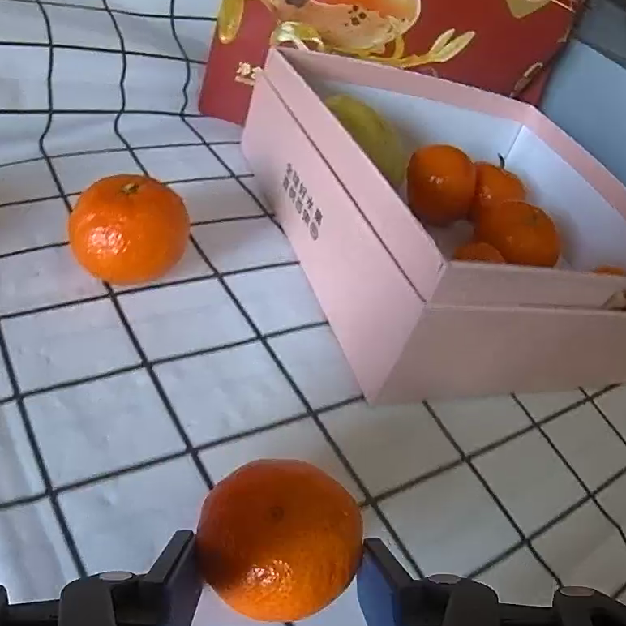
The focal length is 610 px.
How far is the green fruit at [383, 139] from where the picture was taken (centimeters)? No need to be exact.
Looks like 27 cm.
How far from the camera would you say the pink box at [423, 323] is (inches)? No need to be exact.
8 in from the camera.
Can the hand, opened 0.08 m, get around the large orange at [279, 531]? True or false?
True.
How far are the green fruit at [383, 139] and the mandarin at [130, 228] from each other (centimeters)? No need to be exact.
Straight line: 14 cm.
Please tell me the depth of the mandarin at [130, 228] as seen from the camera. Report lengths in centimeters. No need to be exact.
Around 21 cm.
